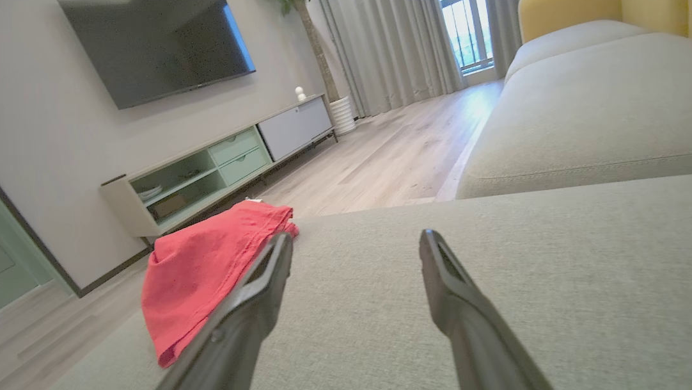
1. Tell me if the surface at (469, 63) is farther away than the garment at (204, 264). Reply YES or NO.
YES
2. Tell me the distance from the viewpoint to the surface at (238, 179). Answer in m.
2.28 metres
3. camera to the surface at (190, 84) distance pls
Answer in m.
2.34 metres
4. What's the distance from my viewpoint to the surface at (125, 273)? Answer in m.
1.88 metres
5. What depth would a depth sensor at the camera report for the surface at (114, 23)? Answer in m.
1.99 metres
6. Looking at this photo, what's the depth of the surface at (606, 13)? Answer in m.
1.97 metres
